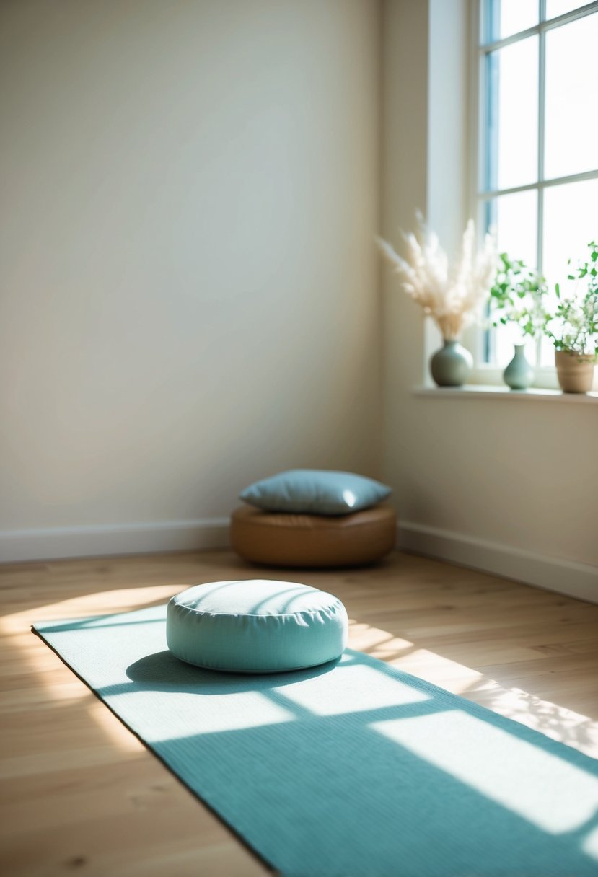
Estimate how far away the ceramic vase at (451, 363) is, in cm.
446.9
